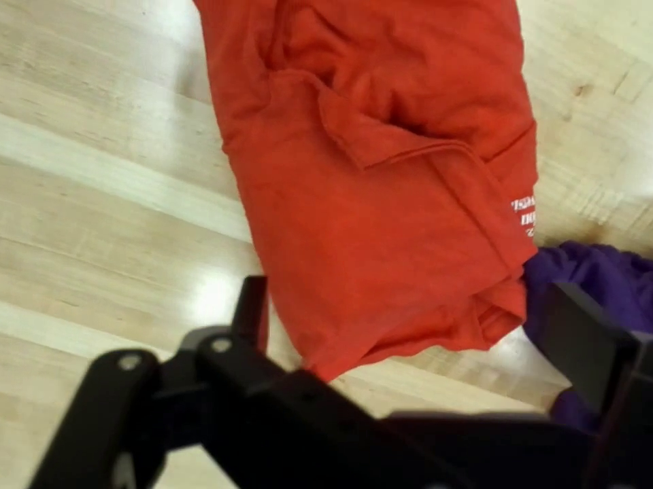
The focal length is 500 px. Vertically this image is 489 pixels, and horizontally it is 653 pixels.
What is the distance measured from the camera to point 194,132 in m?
0.321

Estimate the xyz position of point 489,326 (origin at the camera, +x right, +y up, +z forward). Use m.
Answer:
(0.121, -0.061, 0.373)

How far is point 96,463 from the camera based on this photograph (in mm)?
78

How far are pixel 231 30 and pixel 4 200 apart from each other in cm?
20.2

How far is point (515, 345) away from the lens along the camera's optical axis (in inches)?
15.73

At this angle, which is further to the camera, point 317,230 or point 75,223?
point 75,223

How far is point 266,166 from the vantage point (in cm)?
28.1

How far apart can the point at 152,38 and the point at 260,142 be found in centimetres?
10.0

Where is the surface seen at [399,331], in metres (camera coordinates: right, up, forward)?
(0.054, -0.065, 0.373)

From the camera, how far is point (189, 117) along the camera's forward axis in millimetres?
317

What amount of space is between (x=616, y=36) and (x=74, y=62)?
33.6cm

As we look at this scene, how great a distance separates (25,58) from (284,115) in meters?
0.167

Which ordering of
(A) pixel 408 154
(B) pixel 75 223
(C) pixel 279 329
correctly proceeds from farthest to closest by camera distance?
(C) pixel 279 329 → (B) pixel 75 223 → (A) pixel 408 154

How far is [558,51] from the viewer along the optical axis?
1.044 ft

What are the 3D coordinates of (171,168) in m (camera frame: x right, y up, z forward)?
(-0.102, 0.051, 0.328)

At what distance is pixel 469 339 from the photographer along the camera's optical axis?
14.70 inches

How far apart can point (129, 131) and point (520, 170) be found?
0.798ft

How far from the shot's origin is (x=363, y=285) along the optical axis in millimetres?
310

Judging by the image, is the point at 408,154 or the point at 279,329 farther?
the point at 279,329

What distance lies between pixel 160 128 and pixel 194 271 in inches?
4.02

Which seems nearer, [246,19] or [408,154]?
[246,19]

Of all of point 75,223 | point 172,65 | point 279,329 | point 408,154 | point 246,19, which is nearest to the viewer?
point 246,19

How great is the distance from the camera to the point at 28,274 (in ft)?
1.138
